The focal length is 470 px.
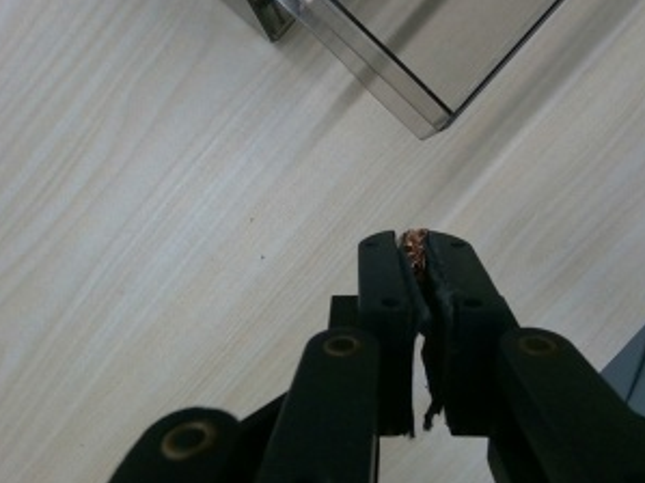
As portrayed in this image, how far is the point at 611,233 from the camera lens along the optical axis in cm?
22.0

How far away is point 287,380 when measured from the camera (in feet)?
0.794

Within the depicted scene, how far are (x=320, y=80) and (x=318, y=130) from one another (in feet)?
0.079

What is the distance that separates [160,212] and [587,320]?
0.726 ft

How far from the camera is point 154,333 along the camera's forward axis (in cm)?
24.6

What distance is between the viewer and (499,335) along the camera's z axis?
0.076 meters

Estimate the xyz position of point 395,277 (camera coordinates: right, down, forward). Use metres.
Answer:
(0.015, 0.007, 0.092)

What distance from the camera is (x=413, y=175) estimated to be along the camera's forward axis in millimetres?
227

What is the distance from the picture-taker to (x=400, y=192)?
22.9 centimetres

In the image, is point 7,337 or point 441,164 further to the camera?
point 7,337

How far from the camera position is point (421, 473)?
239 millimetres

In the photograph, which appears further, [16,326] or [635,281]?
[16,326]

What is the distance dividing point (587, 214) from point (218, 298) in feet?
0.621

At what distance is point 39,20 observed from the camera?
24.0cm

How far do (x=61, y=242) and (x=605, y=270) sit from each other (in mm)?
273

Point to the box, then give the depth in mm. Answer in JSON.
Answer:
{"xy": [391, 61], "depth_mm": 134}

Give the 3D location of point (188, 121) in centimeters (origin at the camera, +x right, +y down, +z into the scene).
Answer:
(-6.4, -5.9, 23.7)
